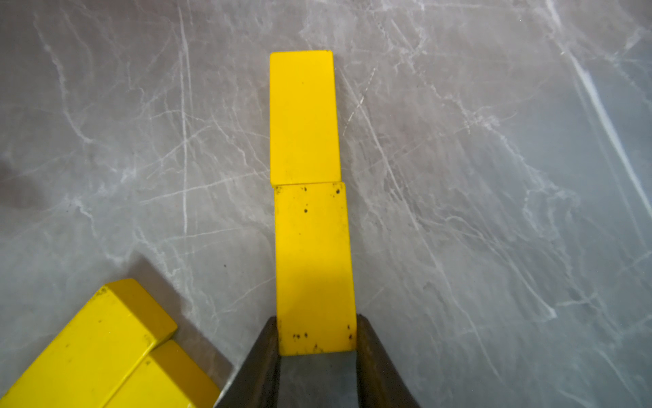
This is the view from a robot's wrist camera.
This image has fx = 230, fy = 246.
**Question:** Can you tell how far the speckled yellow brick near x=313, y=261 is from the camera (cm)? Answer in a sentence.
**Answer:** The speckled yellow brick near x=313, y=261 appears at a camera distance of 9.2 centimeters.

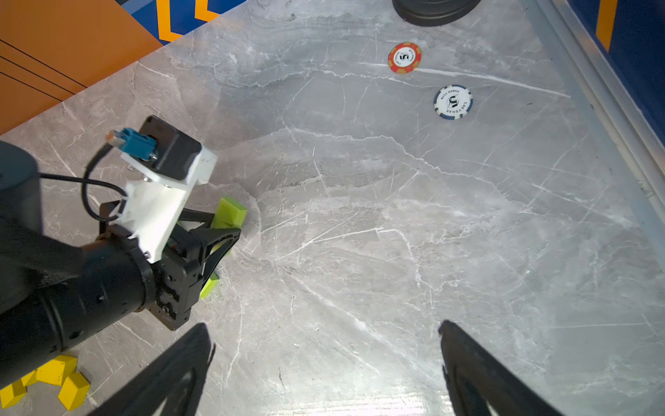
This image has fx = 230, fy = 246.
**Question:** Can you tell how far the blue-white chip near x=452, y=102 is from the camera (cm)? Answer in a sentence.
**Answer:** The blue-white chip near x=452, y=102 appears at a camera distance of 27.0 centimeters.

